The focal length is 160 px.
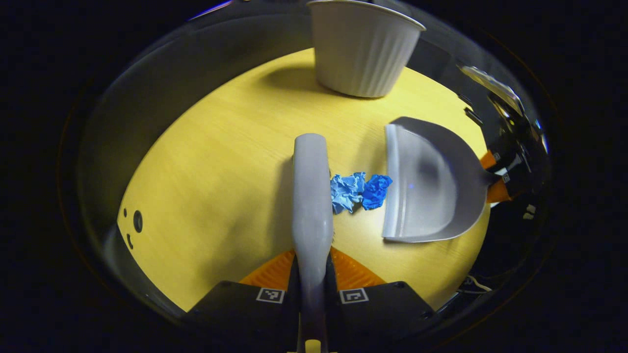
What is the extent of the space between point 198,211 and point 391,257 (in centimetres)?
27.0

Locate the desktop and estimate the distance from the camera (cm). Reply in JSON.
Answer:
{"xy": [221, 171], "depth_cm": 20.2}

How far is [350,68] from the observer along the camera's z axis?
19.3cm

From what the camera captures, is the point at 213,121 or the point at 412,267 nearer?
the point at 412,267

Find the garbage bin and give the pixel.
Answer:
[361,49]

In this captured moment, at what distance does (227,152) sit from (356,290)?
0.816ft

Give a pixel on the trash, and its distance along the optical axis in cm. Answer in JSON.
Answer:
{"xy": [359, 188], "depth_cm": 17.5}

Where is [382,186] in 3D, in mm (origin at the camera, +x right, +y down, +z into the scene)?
(79, 9, 166)

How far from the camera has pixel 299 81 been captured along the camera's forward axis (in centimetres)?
29.3

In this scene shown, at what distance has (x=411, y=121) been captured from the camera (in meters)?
0.210

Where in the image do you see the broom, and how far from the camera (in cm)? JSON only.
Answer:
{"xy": [311, 196], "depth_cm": 13.0}

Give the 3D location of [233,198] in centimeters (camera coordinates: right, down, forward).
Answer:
(-10.4, 2.8, 18.6)

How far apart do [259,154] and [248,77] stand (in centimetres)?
31.0

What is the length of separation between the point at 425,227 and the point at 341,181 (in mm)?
143

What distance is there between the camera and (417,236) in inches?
6.38

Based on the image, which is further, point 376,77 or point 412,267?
point 376,77

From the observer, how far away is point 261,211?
0.180 metres

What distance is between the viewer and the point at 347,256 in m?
0.123

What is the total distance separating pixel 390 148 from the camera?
211 millimetres

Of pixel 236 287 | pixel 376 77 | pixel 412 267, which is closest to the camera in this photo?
pixel 236 287

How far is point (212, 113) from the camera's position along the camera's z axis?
25.6cm
